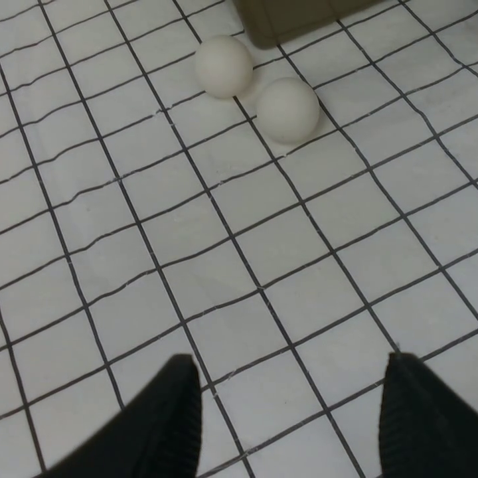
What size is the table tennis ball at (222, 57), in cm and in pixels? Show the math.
Physical size ≈ 4.0 cm
Edges: (221, 35), (226, 97)
Apparent size = √((226 - 221)² + (97 - 35)²) = 62 px
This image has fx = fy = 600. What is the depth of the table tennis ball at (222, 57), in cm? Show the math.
Depth = focal length · physical size / apparent size = 600 · 4.0 / 62 = 38.7 cm
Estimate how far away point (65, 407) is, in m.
0.33
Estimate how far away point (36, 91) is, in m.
0.44
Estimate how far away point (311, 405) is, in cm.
31.4
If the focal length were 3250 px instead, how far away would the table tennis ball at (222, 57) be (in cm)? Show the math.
Depth = focal length · physical size / apparent size = 3250 · 4.0 / 62 = 209.7 cm
